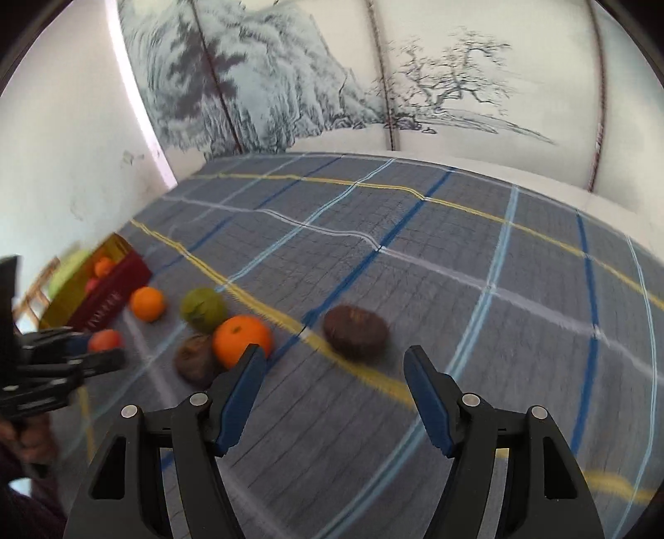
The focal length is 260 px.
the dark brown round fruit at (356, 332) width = 1.6 in
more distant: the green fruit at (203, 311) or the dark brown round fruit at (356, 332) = The green fruit
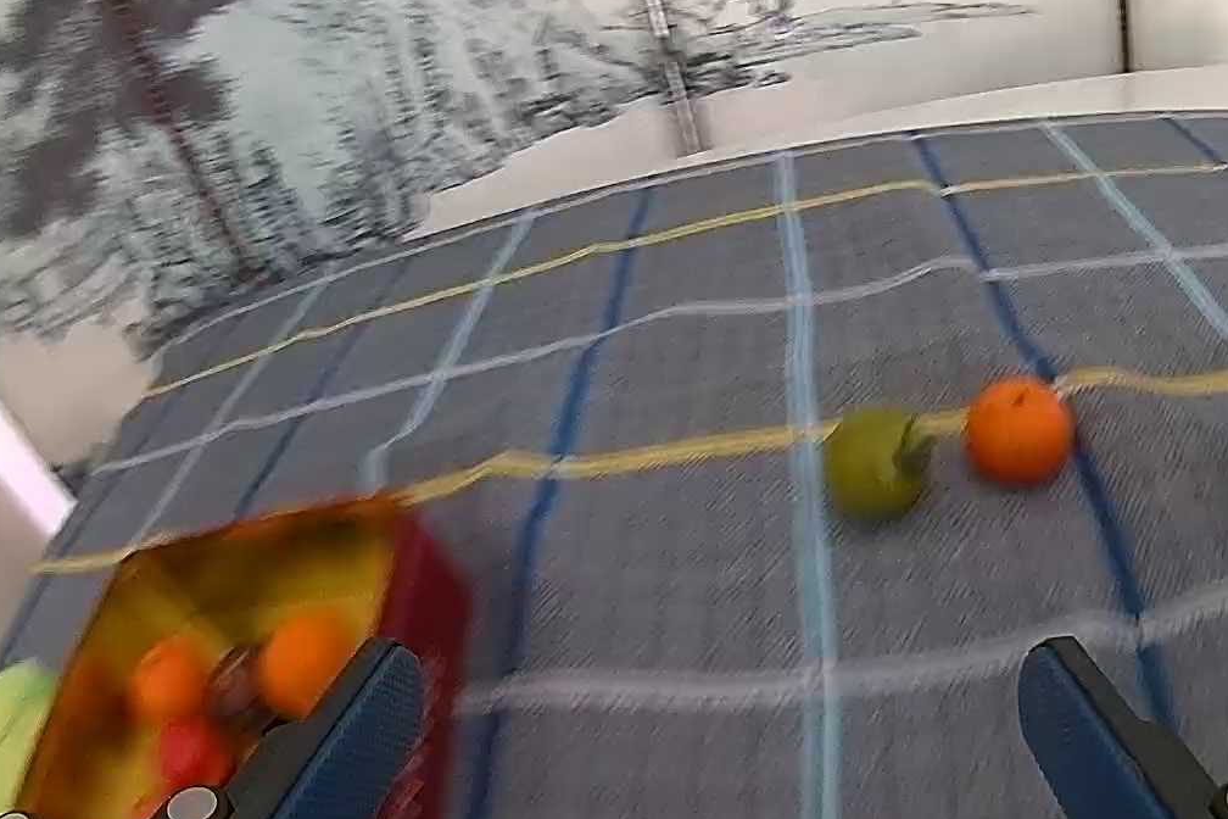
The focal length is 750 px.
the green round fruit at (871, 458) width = 1.3 in
